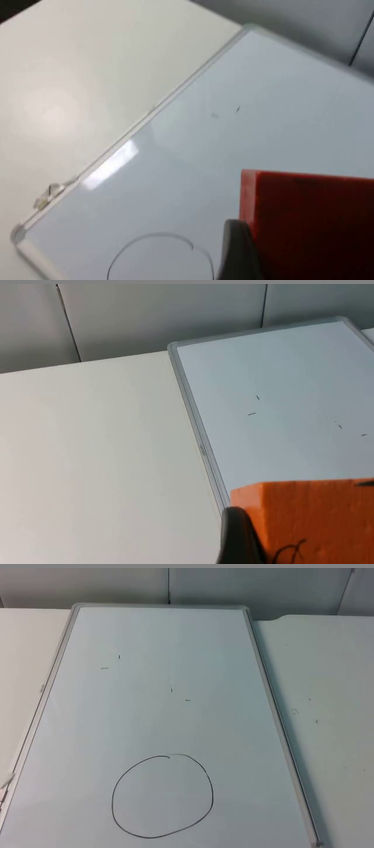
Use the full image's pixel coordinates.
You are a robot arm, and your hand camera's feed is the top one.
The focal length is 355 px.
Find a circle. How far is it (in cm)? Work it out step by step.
Position in the image: (156, 257)
Edges: (115, 256), (209, 256)
Apparent span = 209 - 115 = 94 px
True span ~ 12.4 cm
Distance from the camera = focal length * true span / apparent span = 355 * 12.4 / 94 = 46.8 cm
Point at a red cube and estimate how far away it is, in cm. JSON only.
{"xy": [310, 216], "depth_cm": 10.1}
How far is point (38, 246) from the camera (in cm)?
48.9
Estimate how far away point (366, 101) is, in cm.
58.9
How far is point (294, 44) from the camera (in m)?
0.673
